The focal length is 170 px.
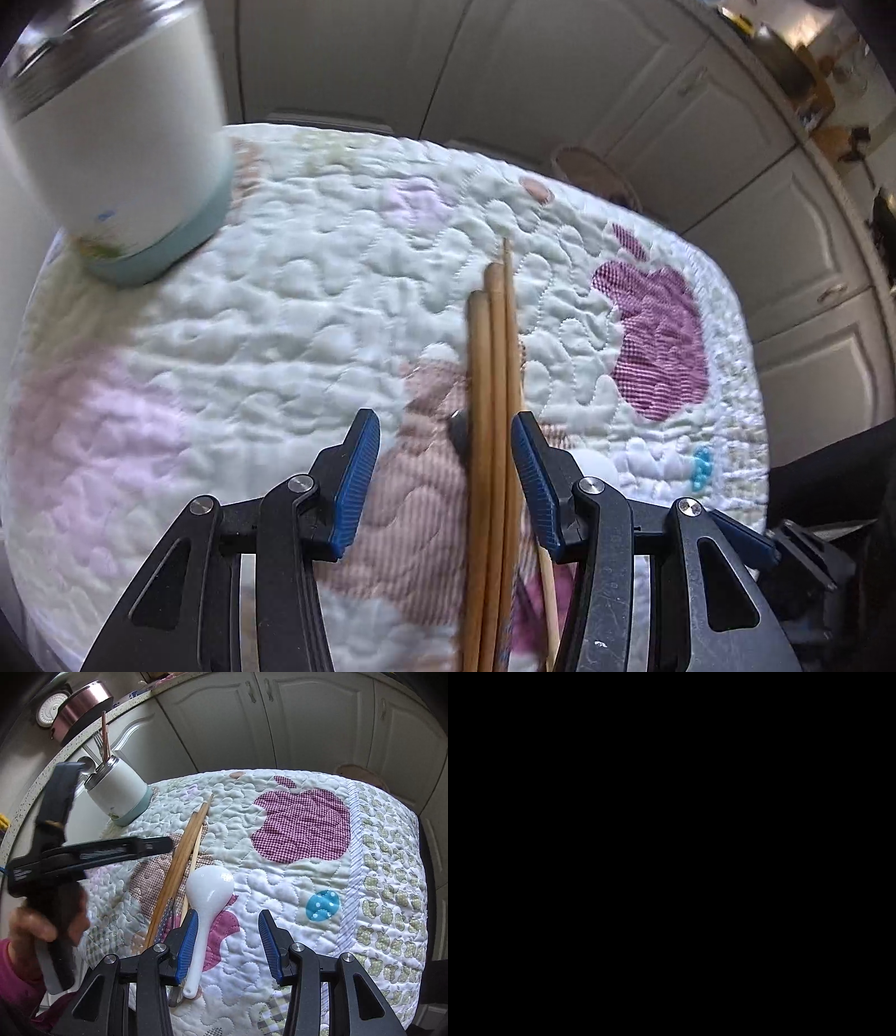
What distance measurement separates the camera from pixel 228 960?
0.147 m

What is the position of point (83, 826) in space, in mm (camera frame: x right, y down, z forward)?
(-454, -141, 398)

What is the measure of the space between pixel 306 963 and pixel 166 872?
192mm

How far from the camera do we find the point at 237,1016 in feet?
0.392

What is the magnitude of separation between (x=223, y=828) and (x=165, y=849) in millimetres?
77

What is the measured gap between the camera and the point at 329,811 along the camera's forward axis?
176 mm

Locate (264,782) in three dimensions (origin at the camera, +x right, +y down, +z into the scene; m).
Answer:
(0.055, -0.126, 0.219)

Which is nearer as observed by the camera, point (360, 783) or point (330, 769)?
point (360, 783)

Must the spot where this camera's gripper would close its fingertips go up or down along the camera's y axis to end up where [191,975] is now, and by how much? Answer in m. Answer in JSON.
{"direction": "down", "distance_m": 0.065}

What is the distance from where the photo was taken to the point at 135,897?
0.694ft

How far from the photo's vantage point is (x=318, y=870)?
0.504 feet

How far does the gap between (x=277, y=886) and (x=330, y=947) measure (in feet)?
0.260

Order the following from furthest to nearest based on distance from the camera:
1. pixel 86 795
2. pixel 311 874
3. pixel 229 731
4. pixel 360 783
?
pixel 229 731
pixel 86 795
pixel 360 783
pixel 311 874

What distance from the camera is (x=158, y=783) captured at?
1.075 ft

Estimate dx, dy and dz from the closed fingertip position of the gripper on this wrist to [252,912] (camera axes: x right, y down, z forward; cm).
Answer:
(2.4, 0.3, 3.0)

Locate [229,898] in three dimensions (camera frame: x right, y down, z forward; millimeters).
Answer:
(4, 29, 172)

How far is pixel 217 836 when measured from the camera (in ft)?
0.690

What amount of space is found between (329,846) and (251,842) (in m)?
0.088

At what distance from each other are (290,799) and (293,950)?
0.618 ft

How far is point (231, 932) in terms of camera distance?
15.8 centimetres

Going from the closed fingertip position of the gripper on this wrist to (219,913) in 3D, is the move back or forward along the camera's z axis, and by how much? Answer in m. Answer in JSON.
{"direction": "forward", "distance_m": 0.040}

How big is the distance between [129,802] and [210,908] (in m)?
0.251

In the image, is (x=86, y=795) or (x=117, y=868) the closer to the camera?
(x=117, y=868)

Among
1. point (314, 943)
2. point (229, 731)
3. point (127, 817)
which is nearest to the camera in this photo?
point (314, 943)

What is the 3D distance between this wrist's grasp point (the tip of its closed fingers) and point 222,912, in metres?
0.040

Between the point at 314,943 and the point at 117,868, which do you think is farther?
the point at 117,868

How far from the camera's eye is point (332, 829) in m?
0.166
